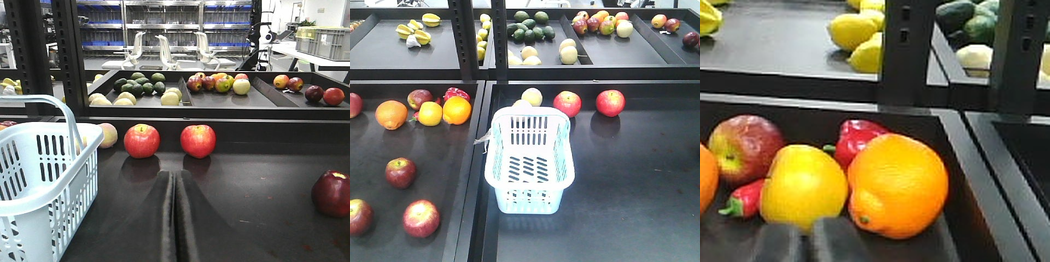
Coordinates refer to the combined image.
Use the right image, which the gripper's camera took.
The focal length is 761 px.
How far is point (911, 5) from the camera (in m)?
0.82
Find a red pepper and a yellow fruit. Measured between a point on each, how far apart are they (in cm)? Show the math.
Red pepper: at (860, 138), depth ≈ 76.9 cm
Yellow fruit: at (803, 184), depth ≈ 66.7 cm
Offset in the image plane ≈ 6.6 cm
Depth offset = 76.9 - 66.7 = 10.2 cm
Distance = √(offset in the image plane² + depth offset²) = √(6.6² + 10.2²) = 12.1 cm
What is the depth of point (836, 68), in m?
1.18
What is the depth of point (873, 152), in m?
0.70
